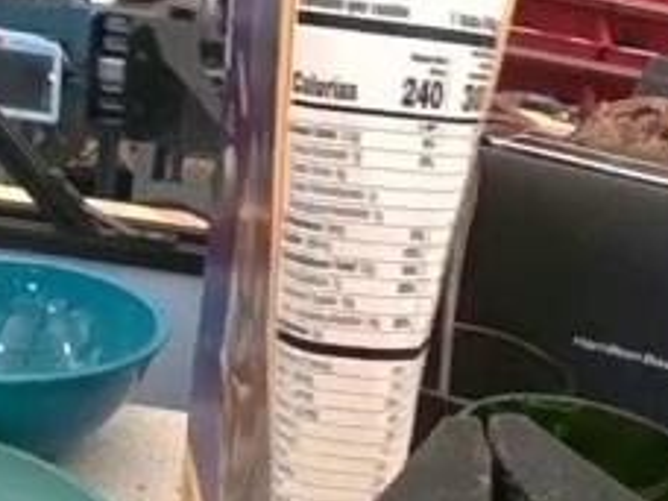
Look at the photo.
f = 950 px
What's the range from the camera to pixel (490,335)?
Depth: 0.423 m.

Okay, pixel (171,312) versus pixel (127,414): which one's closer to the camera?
Pixel (127,414) is closest.

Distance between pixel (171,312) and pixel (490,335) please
~0.298 m

